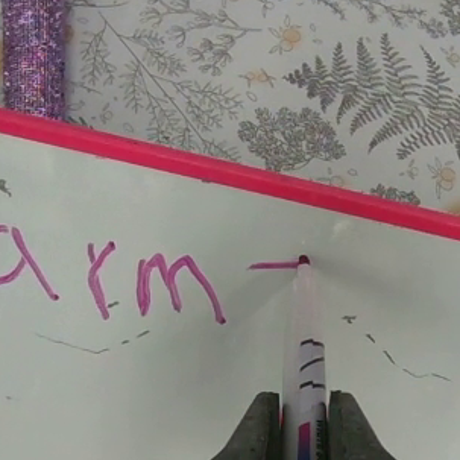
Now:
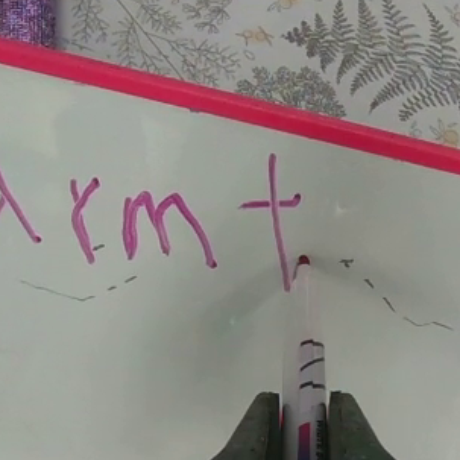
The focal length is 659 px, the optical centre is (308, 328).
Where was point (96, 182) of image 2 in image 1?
[112, 246]
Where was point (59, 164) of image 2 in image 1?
[77, 229]
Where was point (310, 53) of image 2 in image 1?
[310, 94]
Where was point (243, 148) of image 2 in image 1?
[251, 213]
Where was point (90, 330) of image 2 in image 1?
[104, 379]
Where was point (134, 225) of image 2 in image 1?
[147, 284]
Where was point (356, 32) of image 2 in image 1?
[355, 73]
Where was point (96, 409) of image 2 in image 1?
[108, 453]
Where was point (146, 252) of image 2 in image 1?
[158, 309]
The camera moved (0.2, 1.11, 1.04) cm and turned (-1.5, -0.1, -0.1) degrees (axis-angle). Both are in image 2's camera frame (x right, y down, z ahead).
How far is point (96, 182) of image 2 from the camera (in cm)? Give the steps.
Match in image 1: (112, 246)
Lens distortion: small
With the camera's turn undone = (112, 246) rotated by (1.5, 0.1, 0.1) degrees = (113, 228)
Parallax in y = 228 - 182 = 46 px
Pixels from centre = 228 - 328 = -100 px
Depth = (focal length * move down - pixels from centre * move ahead) / parallax = (659 * 1.11 - (-100) * 1.04) / 46 = (731.49 - (-104)) / 46 = 835.49 / 46 = 18.2 cm
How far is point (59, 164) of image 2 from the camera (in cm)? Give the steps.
Match in image 1: (77, 229)
Lens distortion: small
With the camera's turn undone = (77, 229) rotated by (1.5, 0.1, 0.1) degrees = (77, 211)
Parallax in y = 211 - 164 = 47 px
Pixels from centre = 211 - 328 = -117 px
Depth = (focal length * move down - pixels from centre * move ahead) / parallax = (659 * 1.11 - (-117) * 1.04) / 47 = (731.49 - (-121.68)) / 47 = 853.17 / 47 = 18.2 cm
